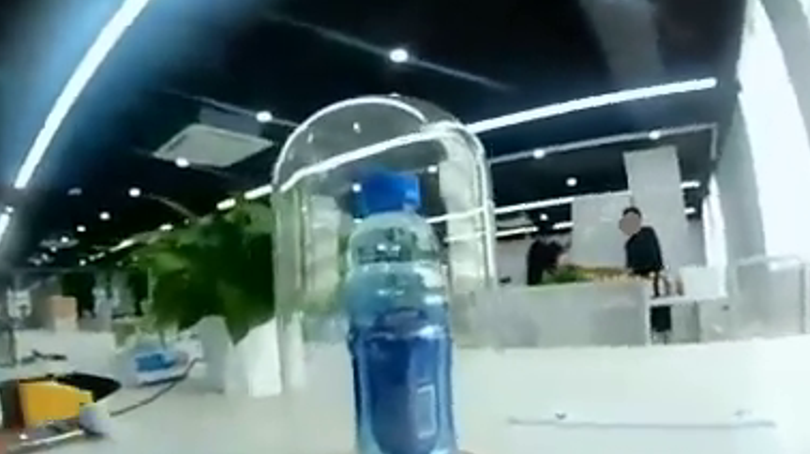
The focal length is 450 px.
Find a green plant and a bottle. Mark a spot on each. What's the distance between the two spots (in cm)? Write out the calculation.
Green plant: pixel (208, 266), depth ≈ 60.2 cm
Bottle: pixel (393, 277), depth ≈ 27.6 cm
Gap across the image ≈ 23.9 cm
Depth gap = 60.2 - 27.6 = 32.6 cm
Distance = sqrt(gap across the image^2 + depth gap^2) = sqrt(23.9^2 + 32.6^2) = 40.4 cm
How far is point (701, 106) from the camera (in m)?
3.466
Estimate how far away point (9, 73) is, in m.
2.378
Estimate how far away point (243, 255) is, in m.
0.624
